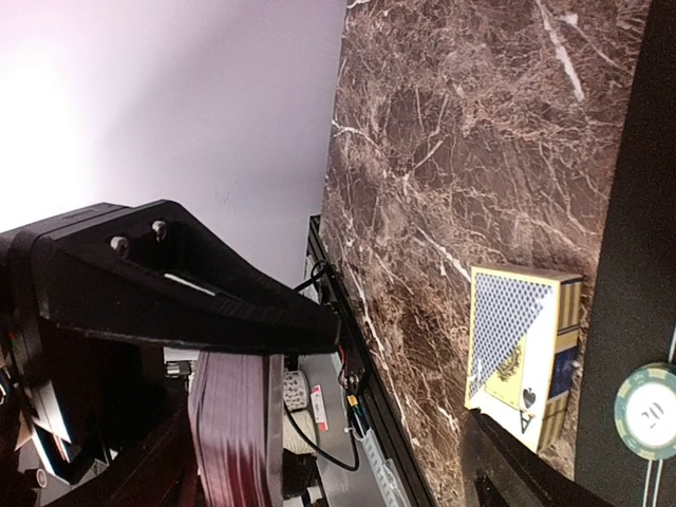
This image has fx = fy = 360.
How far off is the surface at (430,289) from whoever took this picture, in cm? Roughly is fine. 28 centimetres
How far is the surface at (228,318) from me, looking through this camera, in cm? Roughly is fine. 8 centimetres
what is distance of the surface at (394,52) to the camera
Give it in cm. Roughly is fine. 29 centimetres
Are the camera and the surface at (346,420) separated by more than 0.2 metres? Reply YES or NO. YES
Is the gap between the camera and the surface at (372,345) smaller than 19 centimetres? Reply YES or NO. NO
